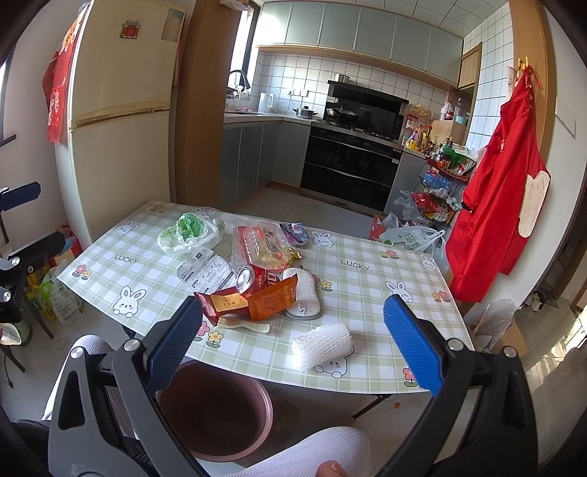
the brown bin at (216,411) depth	18.8 inches.
the printed leaflet at (207,272) depth from viewpoint	19.9 inches.
the red drink can at (253,280) camera distance	17.6 inches.
far object the tabletop at (367,279) vs pixel (192,195)	Pixel (192,195).
pixel (114,213) depth (from camera)	26.6 inches.
